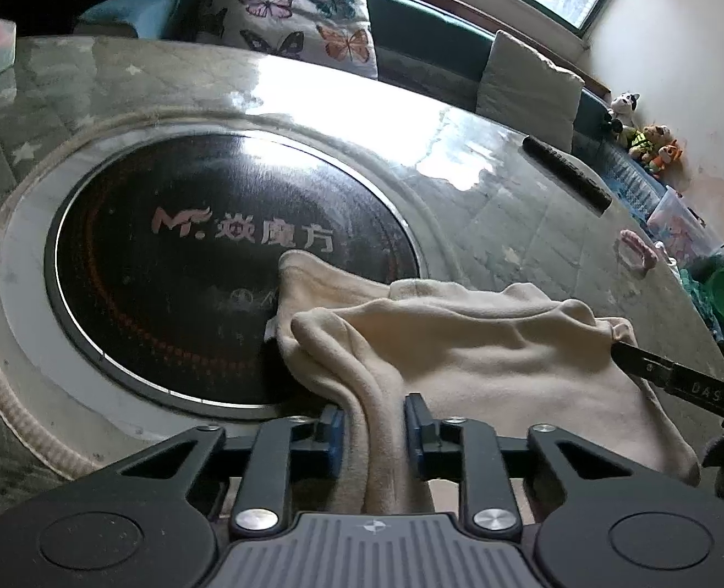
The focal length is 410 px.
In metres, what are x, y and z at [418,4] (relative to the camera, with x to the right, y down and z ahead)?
(0.238, -1.293, 1.482)

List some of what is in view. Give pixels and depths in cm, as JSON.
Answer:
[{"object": "cream garment", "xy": [484, 351], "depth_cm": 20.1}, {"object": "butterfly cushion", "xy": [297, 22], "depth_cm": 116.7}, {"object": "black round cooktop", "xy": [198, 269], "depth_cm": 20.6}, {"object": "quilted table", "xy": [511, 225], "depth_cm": 35.8}]

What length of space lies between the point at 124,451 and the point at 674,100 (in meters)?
2.642

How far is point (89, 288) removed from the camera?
17.3cm

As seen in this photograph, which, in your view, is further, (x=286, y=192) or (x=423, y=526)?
(x=286, y=192)

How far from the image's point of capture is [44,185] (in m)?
0.198

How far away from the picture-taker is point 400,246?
0.277 m

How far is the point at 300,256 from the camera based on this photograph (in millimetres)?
205

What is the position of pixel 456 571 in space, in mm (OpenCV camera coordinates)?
(13, 39, 48)

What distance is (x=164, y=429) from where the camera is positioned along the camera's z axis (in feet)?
0.479

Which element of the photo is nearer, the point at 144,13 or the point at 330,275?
the point at 330,275

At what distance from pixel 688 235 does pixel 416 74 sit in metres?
1.416

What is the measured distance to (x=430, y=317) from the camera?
19.4cm

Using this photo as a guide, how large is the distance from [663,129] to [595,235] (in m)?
2.026

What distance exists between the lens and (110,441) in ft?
0.435

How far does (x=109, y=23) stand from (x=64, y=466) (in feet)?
3.823

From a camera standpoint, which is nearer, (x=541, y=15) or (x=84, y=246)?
(x=84, y=246)

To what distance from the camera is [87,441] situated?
12.8cm
